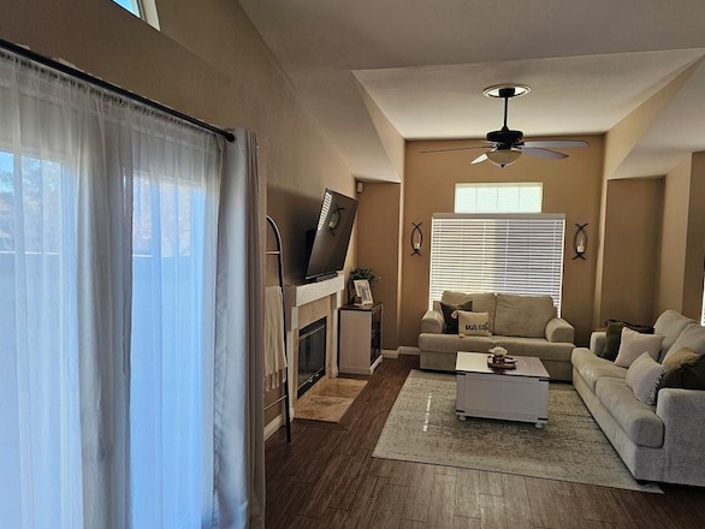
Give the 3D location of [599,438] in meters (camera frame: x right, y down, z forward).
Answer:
(2.01, 1.42, 3.98)

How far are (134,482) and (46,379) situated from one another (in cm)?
67

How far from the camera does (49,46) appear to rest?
1809mm

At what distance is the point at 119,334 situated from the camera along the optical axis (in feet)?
5.79

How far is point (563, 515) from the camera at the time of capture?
286 centimetres

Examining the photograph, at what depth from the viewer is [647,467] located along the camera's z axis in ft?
10.5

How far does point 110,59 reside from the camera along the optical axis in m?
2.11

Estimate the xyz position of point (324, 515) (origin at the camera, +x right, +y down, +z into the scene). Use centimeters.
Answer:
(-16, 145, 281)

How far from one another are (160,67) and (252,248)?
1002 millimetres

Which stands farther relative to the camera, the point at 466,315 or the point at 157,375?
the point at 466,315

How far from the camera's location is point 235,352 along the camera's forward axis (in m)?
2.39

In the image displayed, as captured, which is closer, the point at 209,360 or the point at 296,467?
the point at 209,360

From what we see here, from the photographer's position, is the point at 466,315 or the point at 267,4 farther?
the point at 466,315

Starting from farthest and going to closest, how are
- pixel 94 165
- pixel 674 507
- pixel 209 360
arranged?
pixel 674 507 → pixel 209 360 → pixel 94 165

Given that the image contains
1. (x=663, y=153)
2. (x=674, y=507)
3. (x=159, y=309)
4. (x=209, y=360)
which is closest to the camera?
(x=159, y=309)

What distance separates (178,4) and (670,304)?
18.6 ft

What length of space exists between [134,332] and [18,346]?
1.66 feet

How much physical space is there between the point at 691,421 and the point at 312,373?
3294mm

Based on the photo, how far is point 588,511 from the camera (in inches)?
114

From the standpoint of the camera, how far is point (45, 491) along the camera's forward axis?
1.54 metres

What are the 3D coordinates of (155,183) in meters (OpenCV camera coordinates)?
(-0.81, -0.33, 2.00)

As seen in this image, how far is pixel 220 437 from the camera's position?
2.43 metres

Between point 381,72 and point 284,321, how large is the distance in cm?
220
